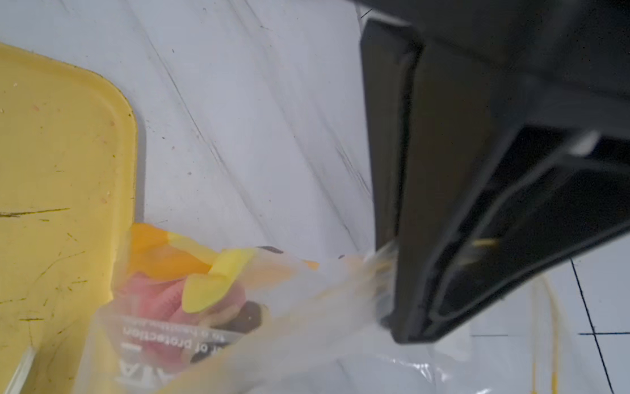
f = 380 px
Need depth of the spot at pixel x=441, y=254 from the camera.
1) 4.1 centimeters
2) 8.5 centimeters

2)

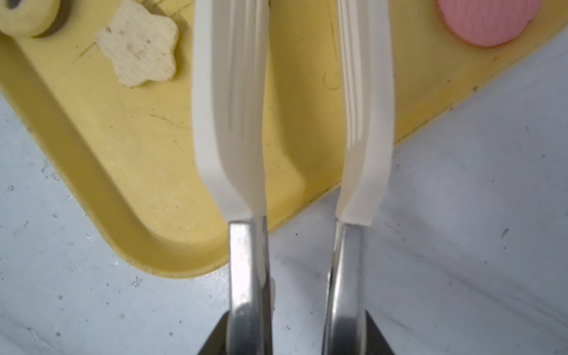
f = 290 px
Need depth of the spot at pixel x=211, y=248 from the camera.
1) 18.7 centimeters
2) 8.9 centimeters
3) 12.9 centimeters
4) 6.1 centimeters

3)

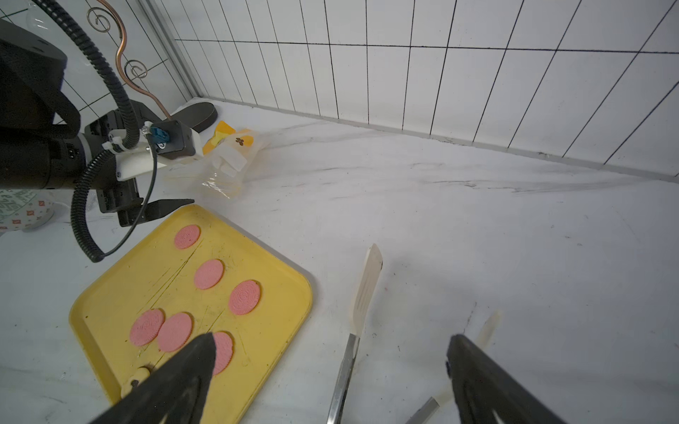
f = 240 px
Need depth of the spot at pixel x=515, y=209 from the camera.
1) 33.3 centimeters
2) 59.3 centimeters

1)

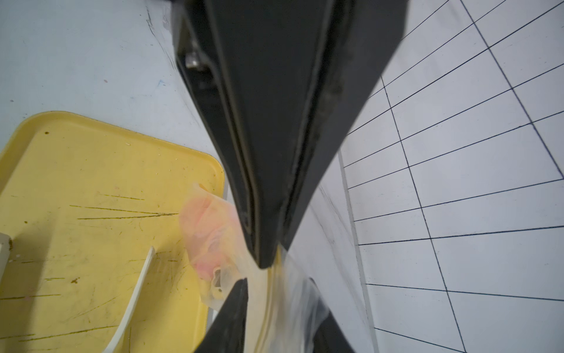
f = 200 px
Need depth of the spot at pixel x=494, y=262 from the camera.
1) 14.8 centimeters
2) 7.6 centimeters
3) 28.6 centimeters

3)

